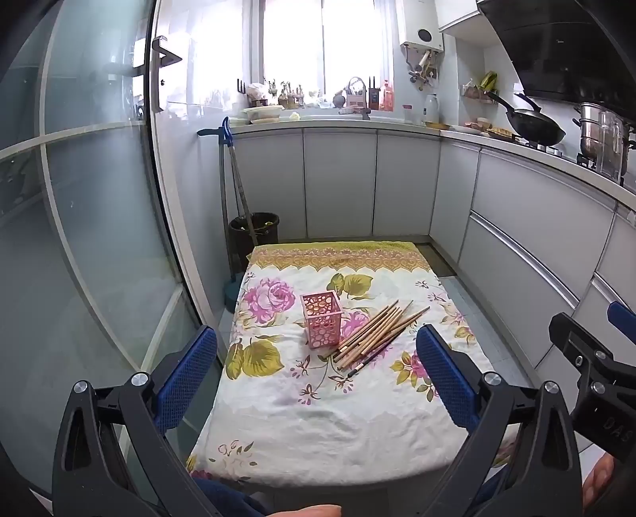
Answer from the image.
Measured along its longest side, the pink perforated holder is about 12.0 cm.
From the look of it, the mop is 88.3 cm from the camera.
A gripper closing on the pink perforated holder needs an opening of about 7.3 cm.
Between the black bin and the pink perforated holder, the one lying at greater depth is the black bin.
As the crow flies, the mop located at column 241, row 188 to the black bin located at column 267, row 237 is 30.7 cm.
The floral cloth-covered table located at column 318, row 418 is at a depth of 36.4 cm.
